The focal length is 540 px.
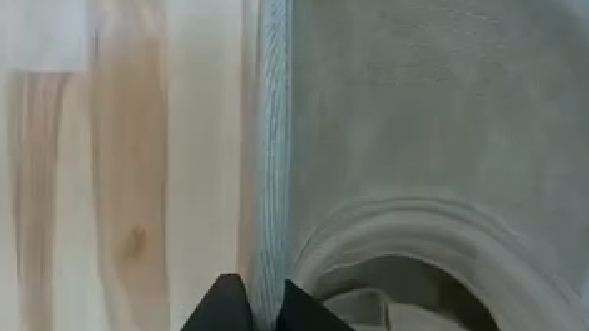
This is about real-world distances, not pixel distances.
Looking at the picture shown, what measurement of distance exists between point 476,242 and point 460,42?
70mm

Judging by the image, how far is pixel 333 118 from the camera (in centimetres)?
18.6

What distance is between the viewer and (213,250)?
13.83 inches

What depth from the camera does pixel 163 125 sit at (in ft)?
1.08

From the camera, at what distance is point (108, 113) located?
1.031ft

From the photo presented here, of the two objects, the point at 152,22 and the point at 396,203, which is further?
the point at 152,22

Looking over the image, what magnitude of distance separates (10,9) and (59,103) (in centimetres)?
5.7

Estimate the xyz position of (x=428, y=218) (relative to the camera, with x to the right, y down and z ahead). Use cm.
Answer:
(4.7, 1.9, 20.1)

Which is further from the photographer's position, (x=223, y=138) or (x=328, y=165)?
(x=223, y=138)

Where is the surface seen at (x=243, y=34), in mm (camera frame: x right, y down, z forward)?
(-33, -83, 347)

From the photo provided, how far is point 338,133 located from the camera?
0.617ft

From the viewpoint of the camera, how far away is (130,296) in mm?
330

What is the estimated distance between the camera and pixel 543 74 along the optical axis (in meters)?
0.20

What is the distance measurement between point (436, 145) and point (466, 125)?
0.01m

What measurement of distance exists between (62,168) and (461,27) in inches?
8.99

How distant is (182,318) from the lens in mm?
346

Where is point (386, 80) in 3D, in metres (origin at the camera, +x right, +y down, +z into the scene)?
(0.030, -0.028, 0.189)

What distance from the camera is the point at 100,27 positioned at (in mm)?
308

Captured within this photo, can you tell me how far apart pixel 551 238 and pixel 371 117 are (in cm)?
8.0

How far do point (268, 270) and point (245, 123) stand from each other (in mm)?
263

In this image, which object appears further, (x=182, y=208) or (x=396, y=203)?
(x=182, y=208)
